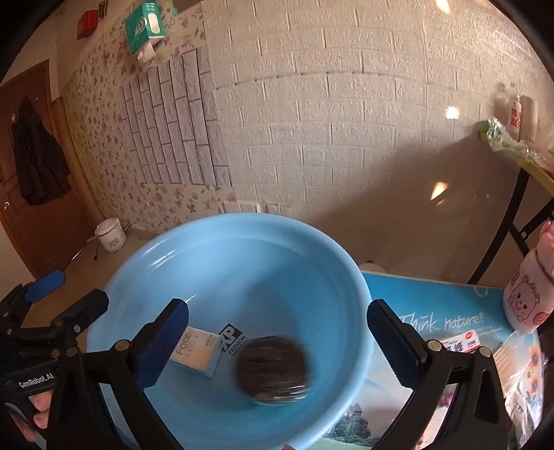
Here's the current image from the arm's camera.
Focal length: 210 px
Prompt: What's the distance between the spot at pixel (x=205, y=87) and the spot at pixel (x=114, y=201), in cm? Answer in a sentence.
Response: As the crow flies, the spot at pixel (x=205, y=87) to the spot at pixel (x=114, y=201) is 126.4 cm.

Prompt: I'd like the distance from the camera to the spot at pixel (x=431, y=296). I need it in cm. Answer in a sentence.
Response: The depth of the spot at pixel (x=431, y=296) is 23.0 cm.

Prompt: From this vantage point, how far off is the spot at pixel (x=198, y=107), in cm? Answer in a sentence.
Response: From the lens, the spot at pixel (x=198, y=107) is about 64.2 cm away.

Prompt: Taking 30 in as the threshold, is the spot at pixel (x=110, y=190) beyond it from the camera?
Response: yep

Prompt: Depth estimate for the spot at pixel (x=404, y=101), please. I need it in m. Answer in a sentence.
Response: The spot at pixel (x=404, y=101) is at a depth of 0.427 m.

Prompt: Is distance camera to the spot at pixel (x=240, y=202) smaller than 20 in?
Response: nope

